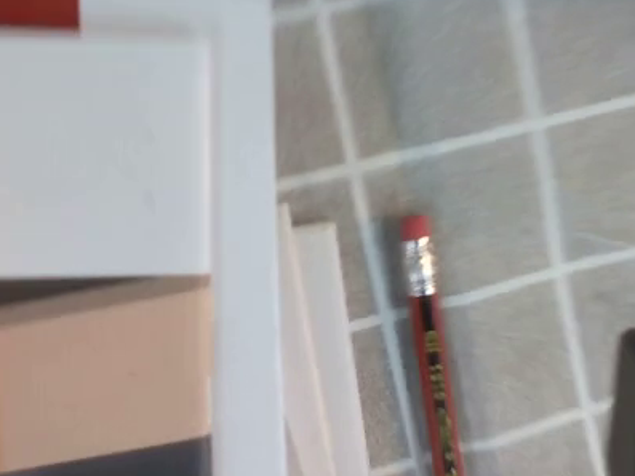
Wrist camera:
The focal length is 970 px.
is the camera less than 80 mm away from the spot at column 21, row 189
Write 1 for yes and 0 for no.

0

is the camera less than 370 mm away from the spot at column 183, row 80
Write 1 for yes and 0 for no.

1

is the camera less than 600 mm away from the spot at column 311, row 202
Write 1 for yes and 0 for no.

1

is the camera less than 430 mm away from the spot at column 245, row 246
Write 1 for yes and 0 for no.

1

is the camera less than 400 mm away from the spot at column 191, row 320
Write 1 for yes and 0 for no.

1

